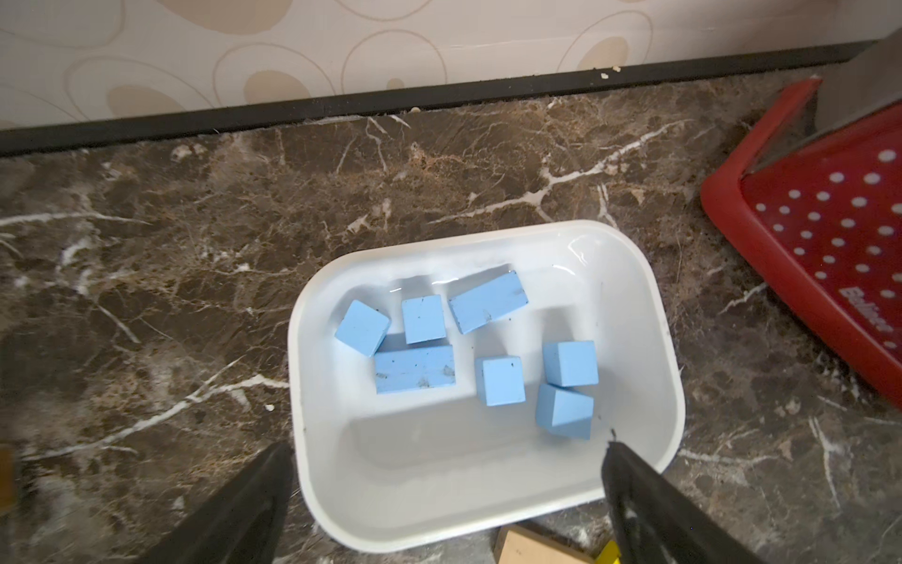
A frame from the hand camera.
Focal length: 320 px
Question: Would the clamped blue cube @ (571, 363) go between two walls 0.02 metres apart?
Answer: Nope.

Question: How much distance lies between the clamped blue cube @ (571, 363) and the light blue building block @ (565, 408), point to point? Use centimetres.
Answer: 3.1 centimetres.

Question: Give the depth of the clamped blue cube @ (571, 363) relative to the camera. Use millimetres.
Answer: 236 millimetres.

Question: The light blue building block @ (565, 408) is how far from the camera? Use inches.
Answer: 9.0 inches.

